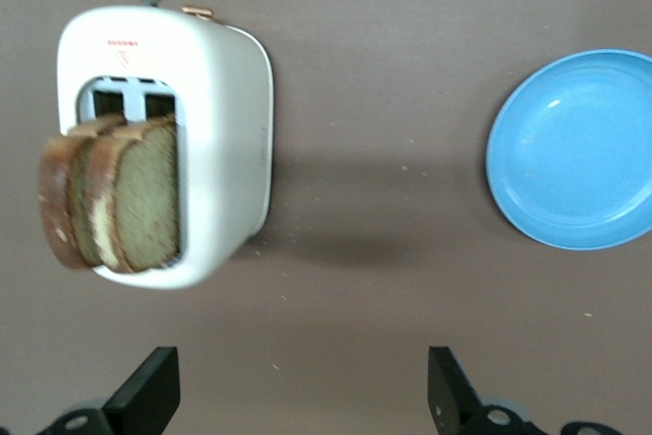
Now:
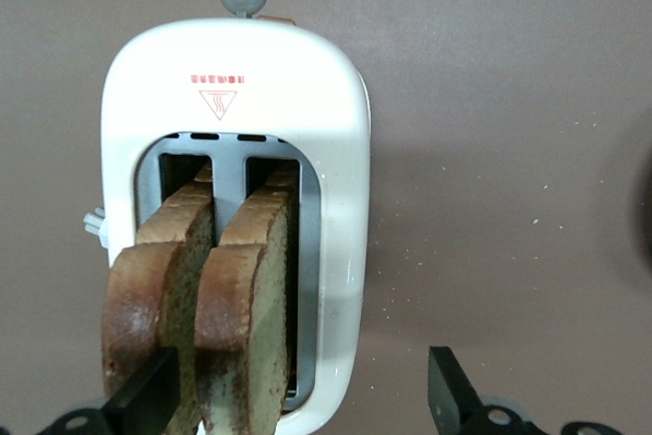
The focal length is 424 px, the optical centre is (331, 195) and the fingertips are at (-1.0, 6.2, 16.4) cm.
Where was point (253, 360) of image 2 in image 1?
[123, 200]
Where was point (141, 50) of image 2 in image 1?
[79, 24]
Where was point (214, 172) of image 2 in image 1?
[125, 103]
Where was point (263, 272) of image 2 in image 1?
[136, 155]
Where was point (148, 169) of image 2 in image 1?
[86, 100]
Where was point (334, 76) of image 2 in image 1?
[191, 42]
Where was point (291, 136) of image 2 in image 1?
[167, 80]
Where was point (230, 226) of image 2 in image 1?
[122, 129]
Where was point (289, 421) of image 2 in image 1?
[173, 272]
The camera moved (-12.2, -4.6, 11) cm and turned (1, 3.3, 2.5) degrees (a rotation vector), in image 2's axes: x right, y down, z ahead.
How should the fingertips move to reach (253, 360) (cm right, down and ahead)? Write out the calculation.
Same point in image 1: (123, 200)
Lens distortion: small
With the camera's turn undone = (123, 200) rotated by (-1, -3.3, -2.5) degrees = (92, 218)
Parallax in x = 92 - 253 = -161 px
Pixels from centre = 92 - 331 = -239 px
Depth = (focal length * move right - pixels from centre * move ahead) / parallax = (424 * (-12.2) - (-239) * 11) / (-161) = (-5172.8 - (-2629)) / (-161) = -2543.8 / (-161) = 15.8 cm
Right of the camera = (x - centre x) * depth / focal length = (253 - 331) * 15.8 / 424 = -2.9 cm
Down from the camera = (y - centre y) * depth / focal length = (360 - 195) * 15.8 / 424 = 6.1 cm
Offset = (right, down, depth) - fingertips = (-2.9, 6.1, 15.8) - (-1.0, 6.2, 16.4) = (-1.9, -0.1, -0.6) cm
Between the fingers? yes
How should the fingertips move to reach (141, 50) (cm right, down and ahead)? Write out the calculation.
Same point in image 1: (79, 24)
Lens distortion: small
With the camera's turn undone = (79, 24) rotated by (-1, -3.3, -2.5) degrees = (39, 38)
Parallax in x = 39 - 141 = -102 px
Pixels from centre = 39 - 331 = -292 px
Depth = (focal length * move right - pixels from centre * move ahead) / parallax = (424 * (-12.2) - (-292) * 11) / (-102) = (-5172.8 - (-3212)) / (-102) = -1960.8 / (-102) = 19.2 cm
Right of the camera = (x - centre x) * depth / focal length = (141 - 331) * 19.2 / 424 = -8.6 cm
Down from the camera = (y - centre y) * depth / focal length = (50 - 195) * 19.2 / 424 = -6.6 cm
Offset = (right, down, depth) - fingertips = (-8.6, -6.6, 19.2) - (-1.0, 6.2, 16.4) = (-7.6, -12.8, 2.8) cm
Between the fingers? no
